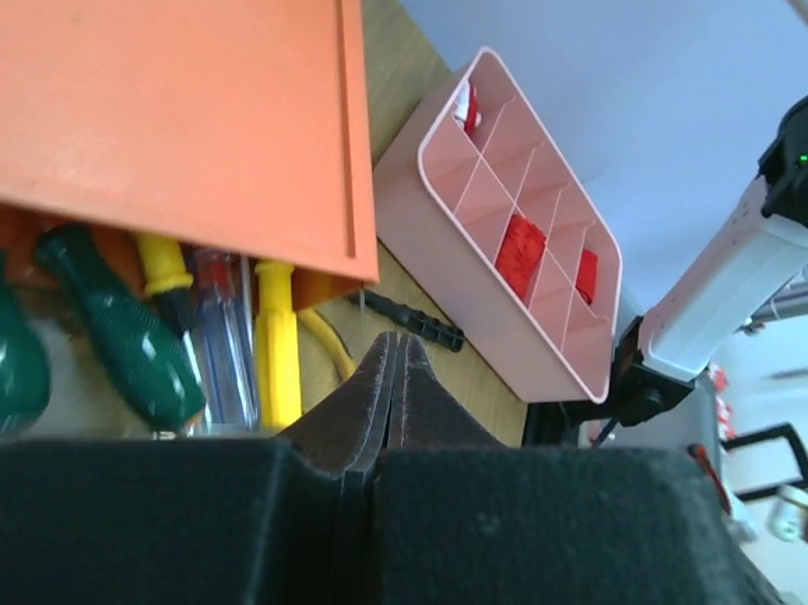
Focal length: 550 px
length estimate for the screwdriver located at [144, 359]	8.5 cm
